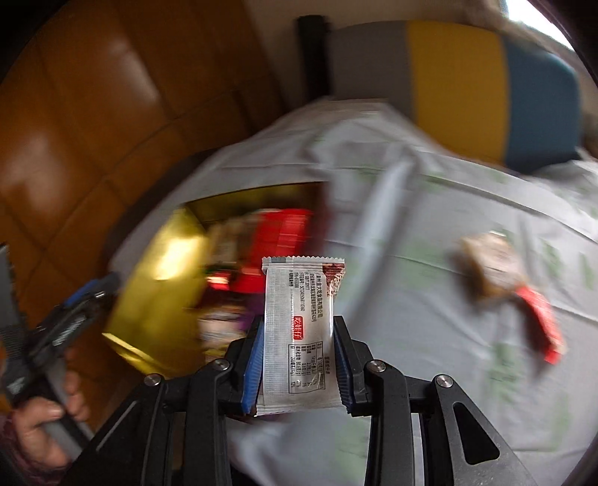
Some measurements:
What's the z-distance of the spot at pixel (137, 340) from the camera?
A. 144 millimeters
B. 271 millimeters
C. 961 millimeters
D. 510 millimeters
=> B
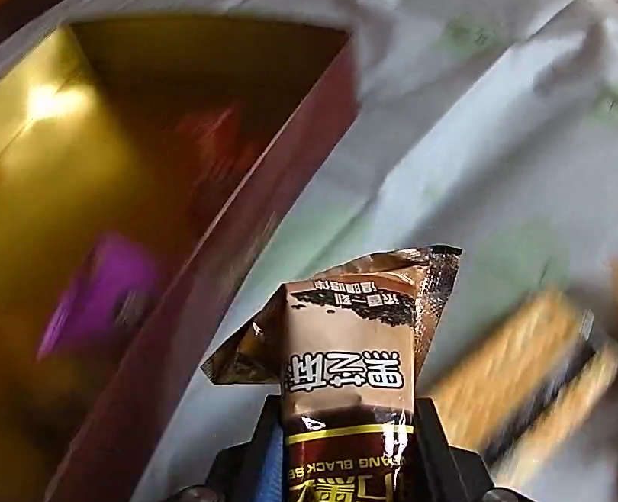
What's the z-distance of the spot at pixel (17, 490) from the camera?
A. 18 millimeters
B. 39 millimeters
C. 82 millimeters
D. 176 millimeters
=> D
